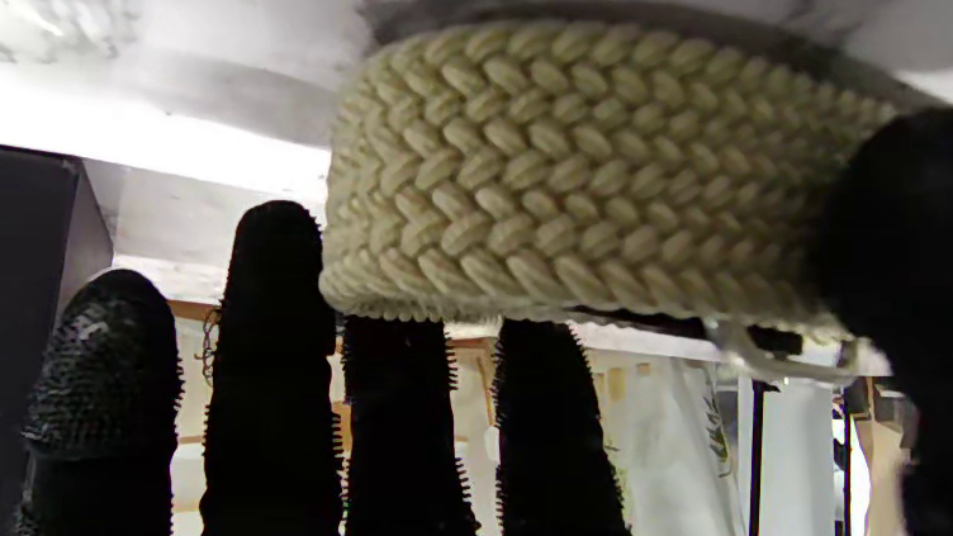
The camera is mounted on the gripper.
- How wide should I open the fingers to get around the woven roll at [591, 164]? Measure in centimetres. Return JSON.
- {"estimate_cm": 3.2}
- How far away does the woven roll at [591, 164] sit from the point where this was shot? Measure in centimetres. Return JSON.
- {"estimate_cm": 7.6}
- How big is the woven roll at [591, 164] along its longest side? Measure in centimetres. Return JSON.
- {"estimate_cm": 5.9}
